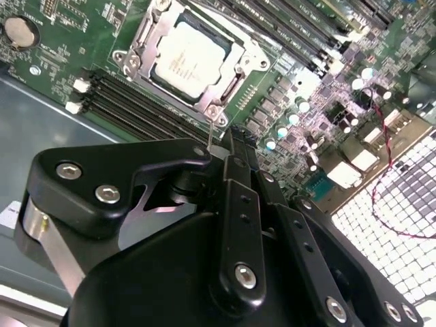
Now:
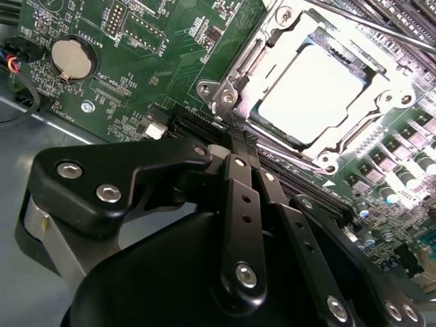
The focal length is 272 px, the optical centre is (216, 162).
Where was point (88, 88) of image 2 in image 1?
[34, 56]
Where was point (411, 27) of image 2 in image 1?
[253, 11]
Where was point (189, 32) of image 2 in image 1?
[102, 14]
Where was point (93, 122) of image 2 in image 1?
[40, 84]
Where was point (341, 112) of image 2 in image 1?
[215, 72]
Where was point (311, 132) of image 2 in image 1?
[197, 89]
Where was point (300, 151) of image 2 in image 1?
[192, 105]
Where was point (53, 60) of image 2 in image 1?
[6, 33]
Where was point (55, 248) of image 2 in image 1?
on the gripper
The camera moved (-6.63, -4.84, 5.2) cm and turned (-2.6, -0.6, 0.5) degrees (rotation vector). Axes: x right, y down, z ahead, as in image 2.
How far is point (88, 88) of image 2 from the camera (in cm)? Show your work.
Same point in image 1: (34, 56)
Lens distortion: small
Corrected for the turn = (34, 56) rotated by (2.6, 0.6, -0.5) degrees = (34, 44)
Parallax in x = 34 - 88 = -54 px
Pixels from centre = 34 - 216 = -182 px
Depth = (focal length × move right - pixels from centre × move ahead) / parallax = (272 × (-6.63) - (-182) × 5.2) / (-54) = (-1803.36 - (-946.4)) / (-54) = -856.96 / (-54) = 15.9 cm
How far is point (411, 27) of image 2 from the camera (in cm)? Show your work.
Same point in image 1: (253, 11)
Lens distortion: small
Corrected for the turn = (253, 11) rotated by (2.6, 0.6, -0.5) degrees = (256, -6)
Parallax in x = 256 - 411 = -155 px
Pixels from centre = 256 - 216 = 40 px
Depth = (focal length × move right - pixels from centre × move ahead) / parallax = (272 × (-6.63) - 40 × 5.2) / (-155) = (-1803.36 - 208) / (-155) = -2011.36 / (-155) = 13.0 cm
